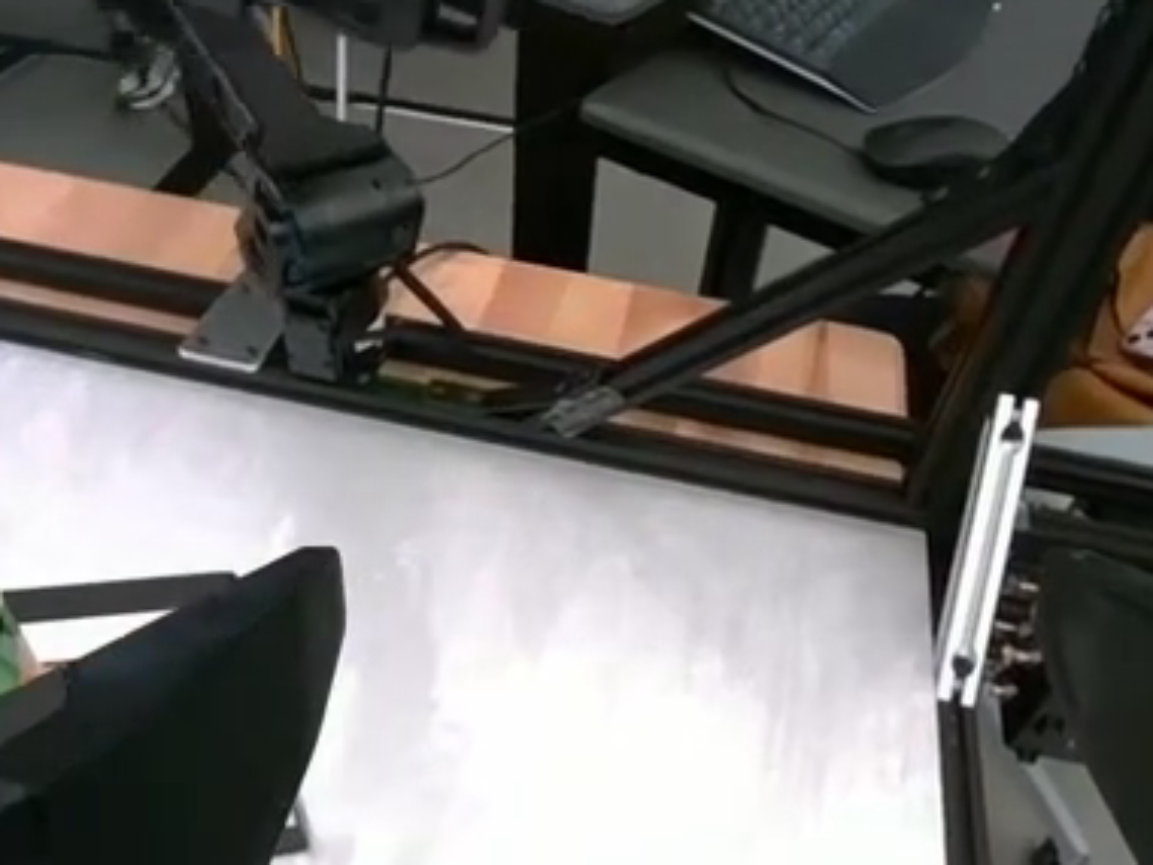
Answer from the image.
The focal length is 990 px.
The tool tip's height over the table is 327 millimetres.
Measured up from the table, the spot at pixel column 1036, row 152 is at 231 millimetres.
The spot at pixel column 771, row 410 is 16 millimetres above the table.
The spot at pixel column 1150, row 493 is 18 millimetres above the table.
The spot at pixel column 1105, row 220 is 210 millimetres above the table.
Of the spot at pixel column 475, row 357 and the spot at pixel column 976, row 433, the spot at pixel column 475, row 357 is lower.
